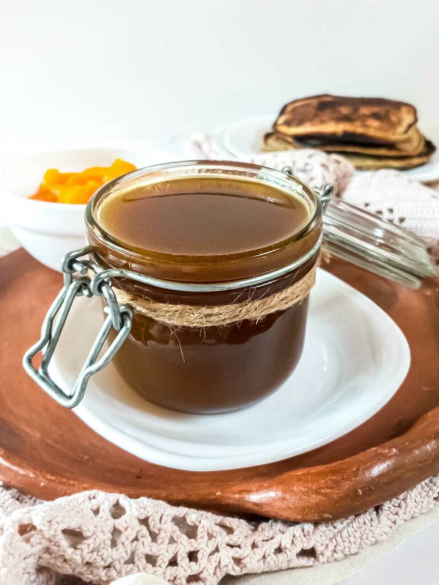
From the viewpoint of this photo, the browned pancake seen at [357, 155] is 61.9cm away.
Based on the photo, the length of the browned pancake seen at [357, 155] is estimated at 11.6cm.
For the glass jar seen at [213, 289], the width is 9.5cm.
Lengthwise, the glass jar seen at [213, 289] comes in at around 15.1cm.
